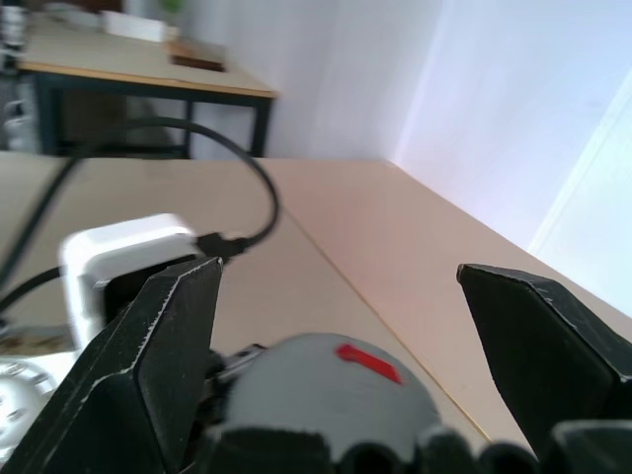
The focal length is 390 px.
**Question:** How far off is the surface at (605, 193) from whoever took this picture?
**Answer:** It's about 0.574 m away.

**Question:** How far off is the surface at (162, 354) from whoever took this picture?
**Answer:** It's about 0.066 m away.

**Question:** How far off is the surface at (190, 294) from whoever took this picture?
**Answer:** It's about 0.080 m away.

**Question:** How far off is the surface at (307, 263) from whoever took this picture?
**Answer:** It's about 0.499 m away.

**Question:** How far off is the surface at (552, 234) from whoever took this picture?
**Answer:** It's about 0.640 m away.

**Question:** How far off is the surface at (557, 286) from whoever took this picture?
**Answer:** It's about 0.075 m away.

